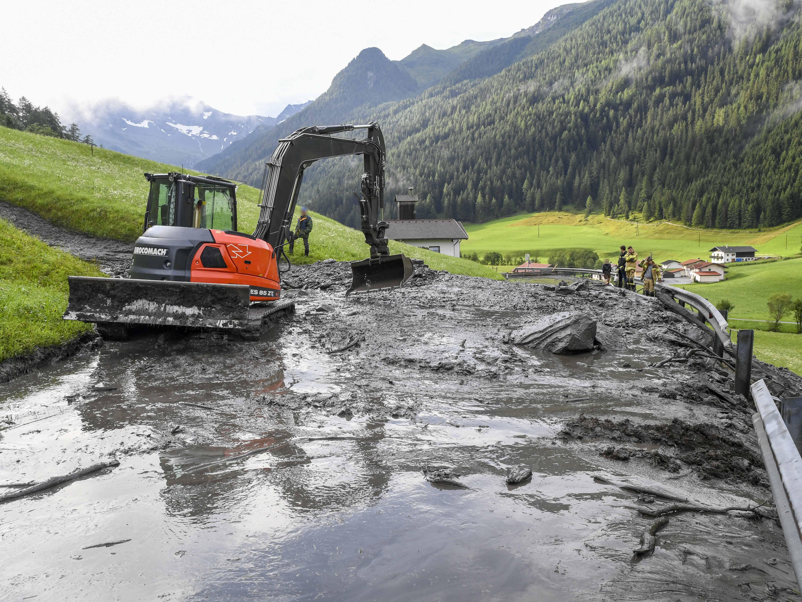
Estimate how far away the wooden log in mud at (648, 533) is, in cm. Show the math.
Opposite edges: (662, 517), (641, 554)
Actual size ≈ 34.1 cm
Size in the image = √((662 − 641)² + (554 − 517)²) = 43 px
Focal length ≈ 500 px
Depth = focal length × actual size ÷ size in the image = 500 × 34.1 ÷ 43 = 396.5 cm
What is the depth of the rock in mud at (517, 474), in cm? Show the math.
Opposite edges: (507, 475), (531, 475)
Actual size ≈ 25.2 cm
Size in the image = 531 − 507 = 24 px
Depth = focal length × actual size ÷ size in the image = 500 × 25.2 ÷ 24 = 525.0 cm
